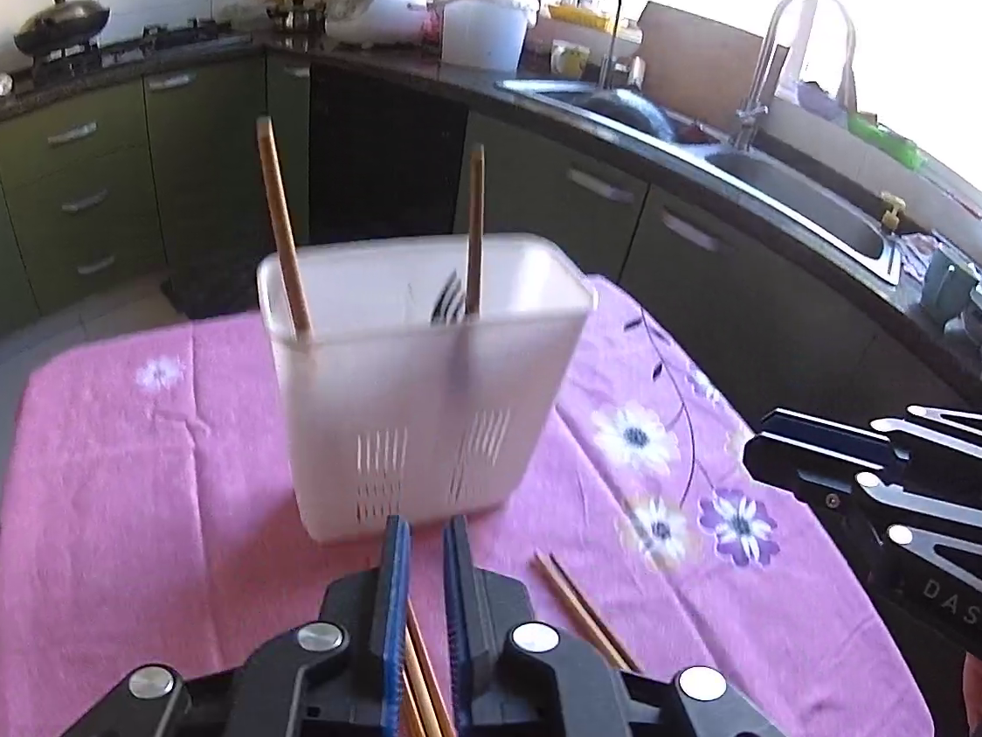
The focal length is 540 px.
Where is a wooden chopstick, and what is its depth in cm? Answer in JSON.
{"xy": [294, 296], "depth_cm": 17.8}
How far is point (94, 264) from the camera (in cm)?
143.9
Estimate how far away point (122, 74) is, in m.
1.119
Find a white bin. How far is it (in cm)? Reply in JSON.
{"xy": [411, 419], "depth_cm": 24.2}
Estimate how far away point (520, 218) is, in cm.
95.9
